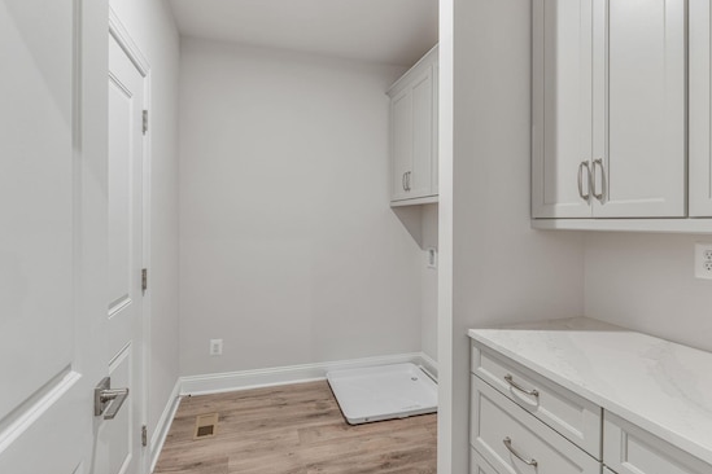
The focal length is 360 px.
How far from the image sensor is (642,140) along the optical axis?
1.13 meters

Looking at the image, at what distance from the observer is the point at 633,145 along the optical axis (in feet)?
3.81

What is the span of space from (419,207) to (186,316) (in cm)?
204

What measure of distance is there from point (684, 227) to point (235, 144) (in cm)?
263

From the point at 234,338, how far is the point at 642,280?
2.56 m

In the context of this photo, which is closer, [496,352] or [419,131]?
[496,352]

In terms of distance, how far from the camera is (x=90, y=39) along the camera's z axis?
742 mm

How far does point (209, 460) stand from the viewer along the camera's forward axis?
2048 millimetres

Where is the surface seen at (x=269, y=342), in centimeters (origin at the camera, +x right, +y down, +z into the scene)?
(-68, 82, 291)

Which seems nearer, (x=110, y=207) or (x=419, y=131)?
(x=110, y=207)

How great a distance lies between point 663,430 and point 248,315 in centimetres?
255

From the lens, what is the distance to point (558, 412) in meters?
1.12

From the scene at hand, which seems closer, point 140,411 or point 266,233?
point 140,411

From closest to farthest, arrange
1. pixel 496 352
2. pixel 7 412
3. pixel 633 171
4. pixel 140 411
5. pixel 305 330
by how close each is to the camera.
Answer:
pixel 7 412 < pixel 633 171 < pixel 496 352 < pixel 140 411 < pixel 305 330

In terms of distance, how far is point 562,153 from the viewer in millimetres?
1417

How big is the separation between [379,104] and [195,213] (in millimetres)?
1717

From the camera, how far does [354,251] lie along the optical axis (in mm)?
3058

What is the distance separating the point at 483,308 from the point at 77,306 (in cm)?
136

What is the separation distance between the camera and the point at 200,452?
2.11 meters

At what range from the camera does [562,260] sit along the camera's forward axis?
5.38 feet

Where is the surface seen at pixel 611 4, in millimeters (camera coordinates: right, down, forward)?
(866, -790, 1192)

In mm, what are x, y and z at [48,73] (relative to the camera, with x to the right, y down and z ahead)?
(-513, -275, 602)

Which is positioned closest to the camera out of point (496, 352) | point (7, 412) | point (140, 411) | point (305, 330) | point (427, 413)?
point (7, 412)
